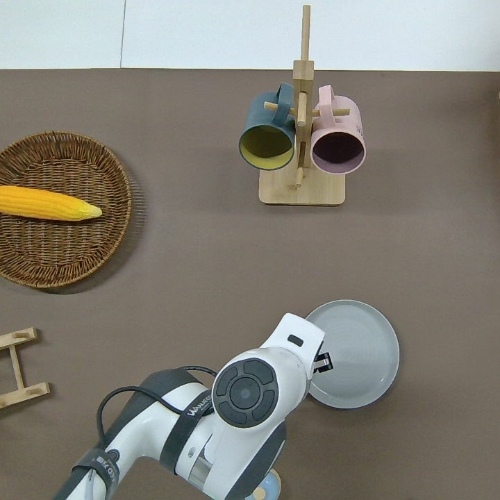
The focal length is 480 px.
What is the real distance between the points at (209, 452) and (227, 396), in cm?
7.2
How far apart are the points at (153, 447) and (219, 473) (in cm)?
8.3
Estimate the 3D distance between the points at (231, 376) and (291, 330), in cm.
15.9
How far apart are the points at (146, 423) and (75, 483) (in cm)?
9.0
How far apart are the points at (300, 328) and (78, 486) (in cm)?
30.5
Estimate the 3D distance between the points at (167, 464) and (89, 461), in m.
0.092
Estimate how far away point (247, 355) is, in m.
0.522
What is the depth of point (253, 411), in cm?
49.1
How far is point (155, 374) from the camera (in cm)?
57.4
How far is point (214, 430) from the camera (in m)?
0.508
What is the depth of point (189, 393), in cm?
55.9
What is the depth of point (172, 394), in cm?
55.1
